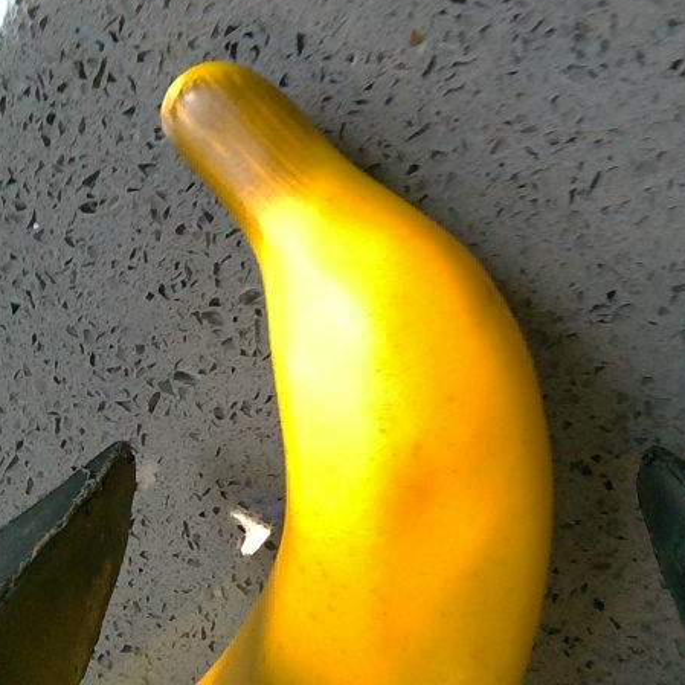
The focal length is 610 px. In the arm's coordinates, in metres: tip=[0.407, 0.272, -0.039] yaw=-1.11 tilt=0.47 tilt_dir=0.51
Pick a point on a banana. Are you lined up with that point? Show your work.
Banana: pixel (409, 574)
Where the gripper would land: (385, 462)
Offset right in the picture ≈ 0.002 m
Offset up in the picture ≈ -0.009 m
Picture right, in the arm's axes = (cos(yaw), sin(yaw)) = (cos(-1.11), sin(-1.11)) = (0.445, -0.896)
Picture up, in the arm's axes = (-sin(yaw), cos(yaw)) = (0.896, 0.445)
Move = offset right · picture right + offset up · picture up = 0.002 · (0.445, -0.896) + (-0.009) · (0.896, 0.445) = (-0.007, -0.006) m
Target = tip + move = (0.407, 0.272) + (-0.007, -0.006) = (0.400, 0.266) m
Length of the move = √((-0.007)² + (-0.006)²) = 0.009 m
Lined up (within 0.02 m)? 0.009 < 0.02, so yes
